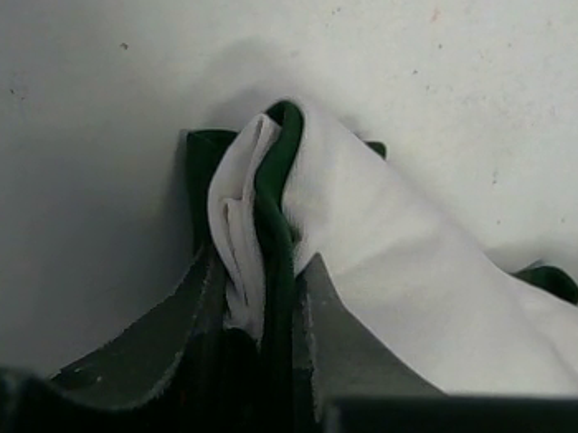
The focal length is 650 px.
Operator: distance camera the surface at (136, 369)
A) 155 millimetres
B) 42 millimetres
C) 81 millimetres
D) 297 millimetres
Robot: C) 81 millimetres
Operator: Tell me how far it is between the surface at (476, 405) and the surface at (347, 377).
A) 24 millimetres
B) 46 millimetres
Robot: B) 46 millimetres
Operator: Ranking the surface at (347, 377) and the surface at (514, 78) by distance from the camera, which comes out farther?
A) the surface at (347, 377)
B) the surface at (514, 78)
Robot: B) the surface at (514, 78)
